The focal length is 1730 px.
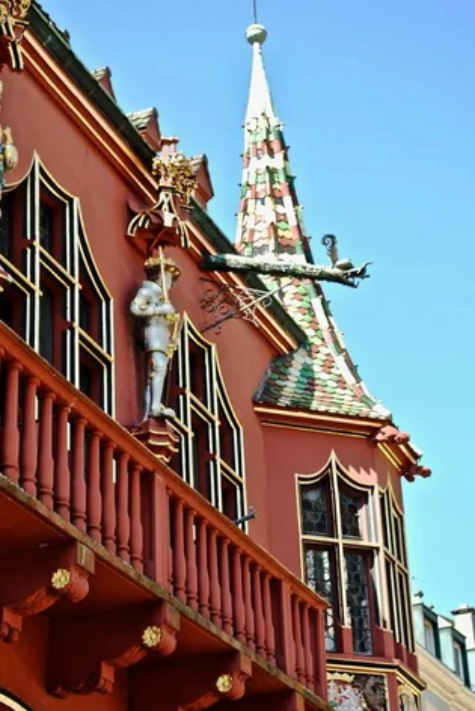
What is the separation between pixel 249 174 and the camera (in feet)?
68.5

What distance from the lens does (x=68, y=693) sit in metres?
11.5

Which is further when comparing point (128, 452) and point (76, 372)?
point (76, 372)

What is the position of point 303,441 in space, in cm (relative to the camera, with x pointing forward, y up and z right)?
(1775, -88, 68)

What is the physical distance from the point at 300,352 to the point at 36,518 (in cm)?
951

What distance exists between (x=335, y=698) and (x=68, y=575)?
6.89 m

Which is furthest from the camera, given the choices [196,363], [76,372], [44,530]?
[196,363]

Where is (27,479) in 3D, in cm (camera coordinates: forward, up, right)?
(1003, -72, -122)

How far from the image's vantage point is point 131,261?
15.0 metres

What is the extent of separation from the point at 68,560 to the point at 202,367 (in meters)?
6.44

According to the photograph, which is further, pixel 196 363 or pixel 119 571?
pixel 196 363

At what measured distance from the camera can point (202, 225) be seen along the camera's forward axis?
16.7 metres

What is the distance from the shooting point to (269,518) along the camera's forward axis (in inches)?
670

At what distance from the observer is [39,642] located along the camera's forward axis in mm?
11440

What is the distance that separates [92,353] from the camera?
13956 mm

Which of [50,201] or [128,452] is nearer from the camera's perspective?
[128,452]

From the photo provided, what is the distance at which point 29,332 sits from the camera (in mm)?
12819

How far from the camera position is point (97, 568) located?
10568 mm

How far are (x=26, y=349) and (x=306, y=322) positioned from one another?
9.63 m

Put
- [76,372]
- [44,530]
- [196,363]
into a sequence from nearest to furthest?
1. [44,530]
2. [76,372]
3. [196,363]

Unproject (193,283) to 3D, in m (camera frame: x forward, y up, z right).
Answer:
(16.56, 0.69, -0.42)

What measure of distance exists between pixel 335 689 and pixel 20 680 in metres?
5.84

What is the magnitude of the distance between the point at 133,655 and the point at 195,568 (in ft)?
3.57
